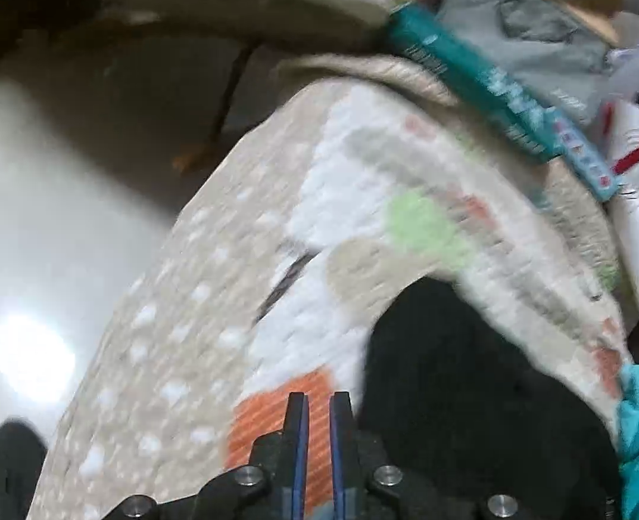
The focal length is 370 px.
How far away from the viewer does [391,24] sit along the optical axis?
446 mm

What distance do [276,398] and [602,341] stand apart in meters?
0.48

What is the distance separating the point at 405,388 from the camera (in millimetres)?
203

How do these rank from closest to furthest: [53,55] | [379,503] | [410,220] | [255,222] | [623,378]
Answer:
1. [379,503]
2. [255,222]
3. [410,220]
4. [623,378]
5. [53,55]

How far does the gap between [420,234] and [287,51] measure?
1.099 feet

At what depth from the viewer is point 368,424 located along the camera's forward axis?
17.9cm

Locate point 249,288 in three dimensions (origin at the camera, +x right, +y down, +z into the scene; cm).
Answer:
(-4.2, 1.7, 21.4)

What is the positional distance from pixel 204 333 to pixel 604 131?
836 millimetres

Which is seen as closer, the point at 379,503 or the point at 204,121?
the point at 379,503

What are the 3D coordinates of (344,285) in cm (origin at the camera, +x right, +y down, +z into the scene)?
(1.6, 1.6, 23.2)

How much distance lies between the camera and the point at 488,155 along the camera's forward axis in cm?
51.8

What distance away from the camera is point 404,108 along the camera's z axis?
1.476ft

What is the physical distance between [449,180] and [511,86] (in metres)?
0.29

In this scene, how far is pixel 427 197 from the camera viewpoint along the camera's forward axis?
341 millimetres

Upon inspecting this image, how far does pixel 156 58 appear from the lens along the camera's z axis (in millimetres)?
830

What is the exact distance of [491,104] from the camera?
0.47 metres

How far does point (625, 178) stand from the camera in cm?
52.7

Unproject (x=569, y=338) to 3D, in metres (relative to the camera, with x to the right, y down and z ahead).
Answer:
(0.316, 0.088, 0.376)

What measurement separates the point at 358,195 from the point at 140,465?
0.792ft

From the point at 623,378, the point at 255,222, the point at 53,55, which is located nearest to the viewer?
the point at 255,222

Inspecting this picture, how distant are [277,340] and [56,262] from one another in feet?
1.53

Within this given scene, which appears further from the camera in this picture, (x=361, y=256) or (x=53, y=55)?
(x=53, y=55)

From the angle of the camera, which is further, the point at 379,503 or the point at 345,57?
the point at 345,57
